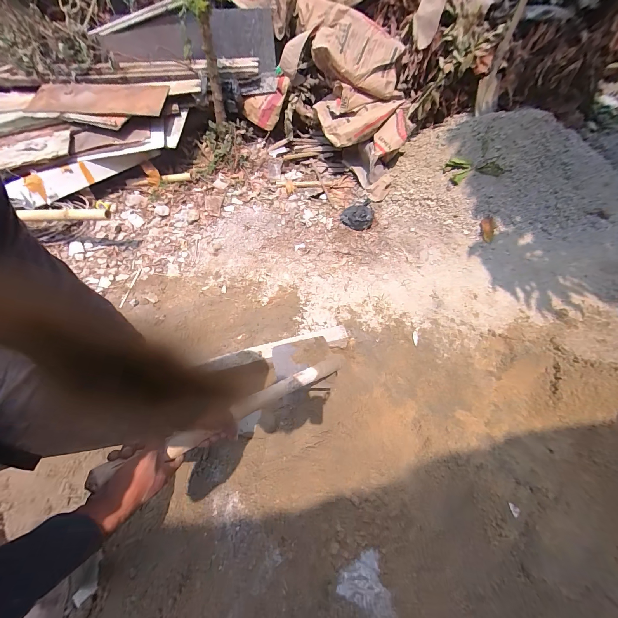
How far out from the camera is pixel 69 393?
507 millimetres

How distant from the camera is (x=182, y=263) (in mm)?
1610

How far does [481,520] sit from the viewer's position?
92.7cm

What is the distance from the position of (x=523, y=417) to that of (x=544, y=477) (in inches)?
8.36

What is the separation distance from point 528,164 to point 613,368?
1633 millimetres

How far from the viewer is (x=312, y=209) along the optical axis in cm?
188.3

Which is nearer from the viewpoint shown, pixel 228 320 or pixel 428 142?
pixel 228 320

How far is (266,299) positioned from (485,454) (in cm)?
114.8

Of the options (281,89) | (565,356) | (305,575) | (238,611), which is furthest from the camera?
(281,89)

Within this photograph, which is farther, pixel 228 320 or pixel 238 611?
pixel 228 320

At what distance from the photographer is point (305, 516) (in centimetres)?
75.8

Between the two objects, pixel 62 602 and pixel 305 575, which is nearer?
pixel 62 602

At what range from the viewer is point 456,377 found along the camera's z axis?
1.26 meters

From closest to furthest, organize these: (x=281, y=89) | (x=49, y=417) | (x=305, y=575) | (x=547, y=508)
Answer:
1. (x=49, y=417)
2. (x=305, y=575)
3. (x=547, y=508)
4. (x=281, y=89)

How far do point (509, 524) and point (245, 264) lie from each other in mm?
1565

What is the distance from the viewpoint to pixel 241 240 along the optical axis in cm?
169.1

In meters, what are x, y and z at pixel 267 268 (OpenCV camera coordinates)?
(-0.236, -0.229, 1.596)

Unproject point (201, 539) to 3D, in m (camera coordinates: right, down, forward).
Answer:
(-0.279, 0.598, 0.731)

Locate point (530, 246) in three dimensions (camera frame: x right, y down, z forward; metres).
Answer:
(1.399, -0.394, 1.785)

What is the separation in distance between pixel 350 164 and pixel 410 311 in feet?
4.00

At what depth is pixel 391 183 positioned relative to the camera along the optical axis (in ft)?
6.36

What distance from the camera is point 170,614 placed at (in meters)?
0.64

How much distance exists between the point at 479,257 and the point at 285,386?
157.2cm
